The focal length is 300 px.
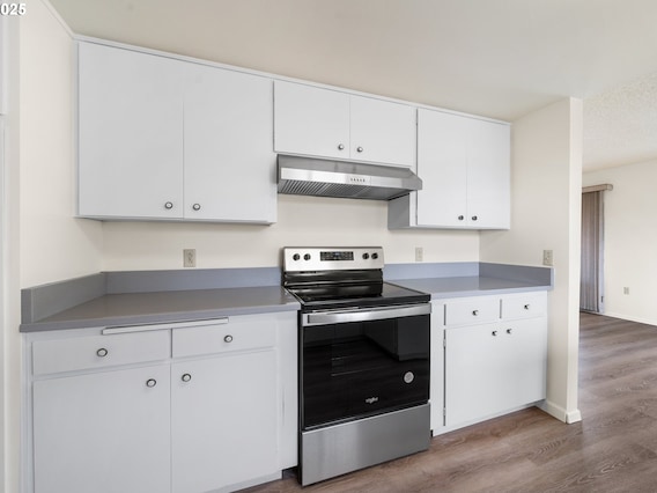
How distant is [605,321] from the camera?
431 cm

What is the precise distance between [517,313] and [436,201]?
94 cm

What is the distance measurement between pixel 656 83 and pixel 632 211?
314cm

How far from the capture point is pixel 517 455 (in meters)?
1.71

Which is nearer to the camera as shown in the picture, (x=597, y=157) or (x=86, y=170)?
(x=86, y=170)

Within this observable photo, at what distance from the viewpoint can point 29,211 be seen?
1.25 metres

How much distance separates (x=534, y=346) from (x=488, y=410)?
0.56 meters

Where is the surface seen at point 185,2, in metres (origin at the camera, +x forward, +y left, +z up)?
(1.33, 0.60, 1.04)

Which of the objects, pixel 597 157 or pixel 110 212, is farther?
pixel 597 157

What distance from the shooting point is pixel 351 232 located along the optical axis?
2289 mm

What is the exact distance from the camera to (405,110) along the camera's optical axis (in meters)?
2.07

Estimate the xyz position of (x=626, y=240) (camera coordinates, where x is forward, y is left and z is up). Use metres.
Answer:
(4.33, -4.47, 0.10)

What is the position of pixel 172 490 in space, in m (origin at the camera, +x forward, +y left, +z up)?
(1.40, 0.69, -1.09)

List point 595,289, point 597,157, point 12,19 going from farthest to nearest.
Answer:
point 595,289
point 597,157
point 12,19

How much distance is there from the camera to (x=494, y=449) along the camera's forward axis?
1765 millimetres

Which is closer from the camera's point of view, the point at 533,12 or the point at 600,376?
the point at 533,12

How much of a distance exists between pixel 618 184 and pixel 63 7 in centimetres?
632

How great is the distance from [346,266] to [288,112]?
106cm

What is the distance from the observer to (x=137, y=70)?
1595mm

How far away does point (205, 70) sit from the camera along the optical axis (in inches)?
66.5

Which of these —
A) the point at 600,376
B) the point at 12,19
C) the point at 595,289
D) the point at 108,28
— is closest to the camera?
the point at 12,19

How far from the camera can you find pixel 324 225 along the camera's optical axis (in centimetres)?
223

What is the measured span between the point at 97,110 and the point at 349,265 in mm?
1634
